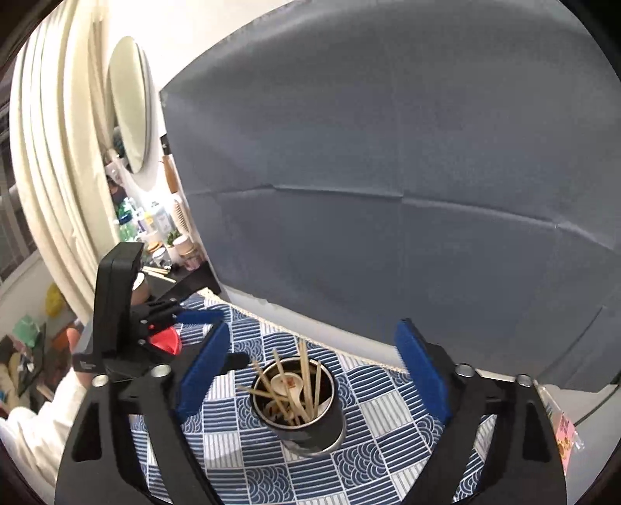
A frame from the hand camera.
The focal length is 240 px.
Of the two, point (428, 291) and point (260, 176), which one is farther back? Answer in a sentence.
Answer: I'd go with point (260, 176).
What is the depth value of the blue-checked table at (388, 412)? Measure in mm. Tell me briefly.
Answer: About 332 mm.
how far apart the blue-checked table at (388, 412) and point (356, 278)
Measure in mm. Tell me briefly.
Answer: Around 244 mm.
Who is nearer to the camera, point (261, 397) or point (343, 289)? Answer in a sentence.
Answer: Pretty sure it's point (261, 397).
what's the real distance point (260, 176) to point (302, 53)
Measure in mm. Answer in a sentence.
Answer: I'd say 220 mm.
